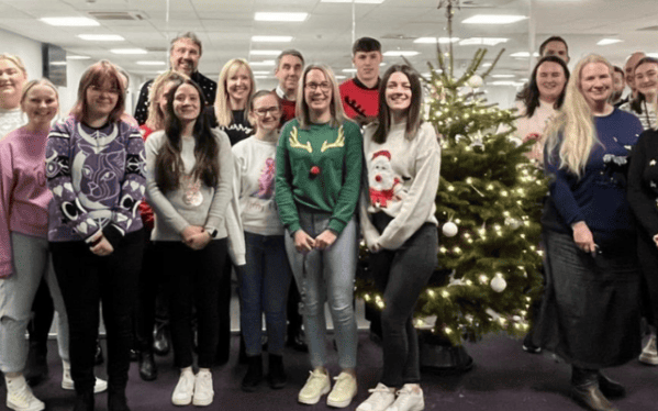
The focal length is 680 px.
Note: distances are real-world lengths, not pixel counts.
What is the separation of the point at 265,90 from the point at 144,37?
7.12 m

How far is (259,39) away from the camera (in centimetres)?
1126

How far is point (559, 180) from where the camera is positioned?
3.26 metres

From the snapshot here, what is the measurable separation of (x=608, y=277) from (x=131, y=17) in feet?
23.1

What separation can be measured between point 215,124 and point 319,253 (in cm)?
109

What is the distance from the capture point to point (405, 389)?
3.27m

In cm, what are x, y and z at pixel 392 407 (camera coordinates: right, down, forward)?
(30, 94, 320)

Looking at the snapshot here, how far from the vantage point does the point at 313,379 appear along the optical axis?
343 cm

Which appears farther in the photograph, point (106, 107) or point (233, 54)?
point (233, 54)

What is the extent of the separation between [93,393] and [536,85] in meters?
2.84

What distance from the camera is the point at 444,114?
351cm

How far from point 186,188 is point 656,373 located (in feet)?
9.19

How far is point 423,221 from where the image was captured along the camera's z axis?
10.1 feet

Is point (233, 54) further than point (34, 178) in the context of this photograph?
Yes

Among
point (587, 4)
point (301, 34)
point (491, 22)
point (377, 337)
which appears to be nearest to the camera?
point (377, 337)

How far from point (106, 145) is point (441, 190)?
1.62m

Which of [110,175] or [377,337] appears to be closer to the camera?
[110,175]

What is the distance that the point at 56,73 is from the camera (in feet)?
34.6

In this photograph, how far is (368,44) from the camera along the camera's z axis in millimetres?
4024

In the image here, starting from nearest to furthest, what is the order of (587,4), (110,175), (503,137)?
(110,175) → (503,137) → (587,4)

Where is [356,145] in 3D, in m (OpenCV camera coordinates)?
(0.13, -0.28, 3.23)

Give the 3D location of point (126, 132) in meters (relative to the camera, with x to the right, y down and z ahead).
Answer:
(-0.89, -0.32, 2.99)

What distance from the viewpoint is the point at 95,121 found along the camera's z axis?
9.66ft
